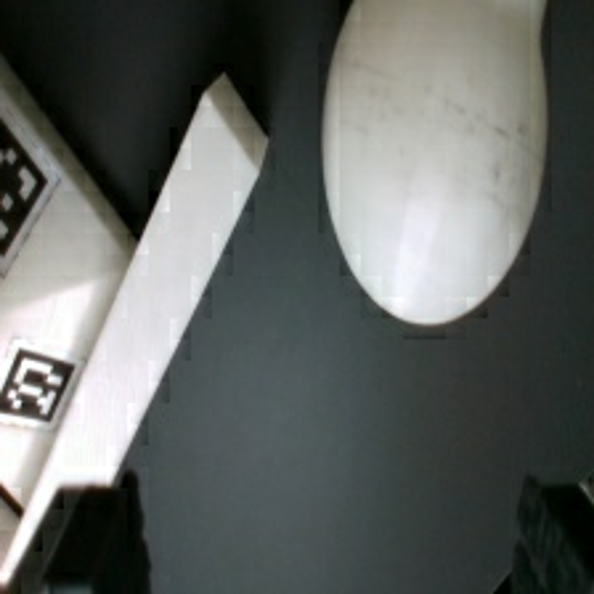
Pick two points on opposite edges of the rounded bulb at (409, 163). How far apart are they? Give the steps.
Physical size: about 5.2 cm
Edges: (324, 163), (542, 163)
Size in the image = 542 - 324 = 218 px
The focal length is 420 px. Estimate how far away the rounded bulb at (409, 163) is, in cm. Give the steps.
Depth = focal length * physical size / size in the image = 420 * 5.2 / 218 = 10.0 cm
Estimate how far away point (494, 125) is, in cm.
9.1
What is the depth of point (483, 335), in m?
0.168
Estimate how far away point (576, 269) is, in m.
0.161
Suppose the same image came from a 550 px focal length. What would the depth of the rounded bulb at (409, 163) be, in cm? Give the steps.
Depth = focal length * physical size / size in the image = 550 * 5.2 / 218 = 13.1 cm
